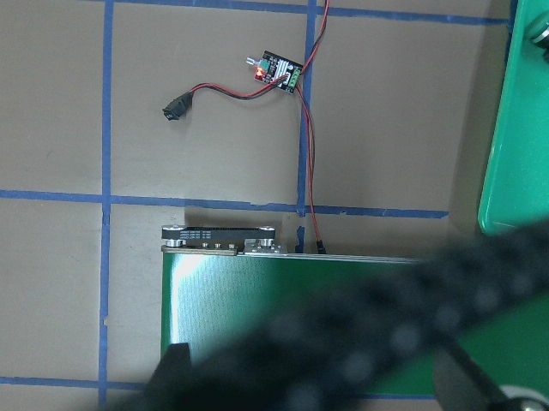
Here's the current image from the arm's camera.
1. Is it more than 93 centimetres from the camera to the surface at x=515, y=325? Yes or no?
no
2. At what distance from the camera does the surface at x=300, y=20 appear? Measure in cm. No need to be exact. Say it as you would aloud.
forty-seven centimetres
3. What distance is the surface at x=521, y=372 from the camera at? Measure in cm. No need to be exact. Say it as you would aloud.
forty-four centimetres
